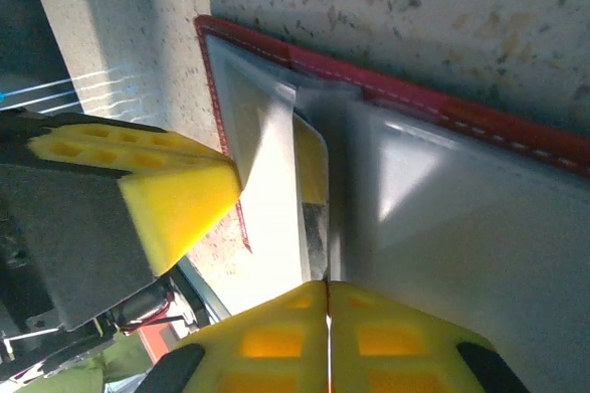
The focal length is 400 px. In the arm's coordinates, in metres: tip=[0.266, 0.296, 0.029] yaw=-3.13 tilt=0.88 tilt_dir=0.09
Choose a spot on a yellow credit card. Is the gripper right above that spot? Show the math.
Yellow credit card: pixel (314, 182)
Where the gripper would land: (371, 272)
Gap right in the image ≈ -0.016 m
Gap up in the image ≈ 0.022 m
Image right, in the arm's axes = (cos(yaw), sin(yaw)) = (cos(-3.13), sin(-3.13)) = (-1.000, -0.012)
Image up, in the arm's axes = (-sin(yaw), cos(yaw)) = (0.012, -1.000)
Move = gap right × image right + gap up × image up = -0.016 × (-1.000, -0.012) + 0.022 × (0.012, -1.000) = (0.016, -0.022) m
New position = tip + move = (0.266, 0.296) + (0.016, -0.022) = (0.282, 0.274) m
Distance to move = √(0.016² + (-0.022)²) = 0.027 m
Lined up (within 0.02 m)? 0.027 ≥ 0.02, so no
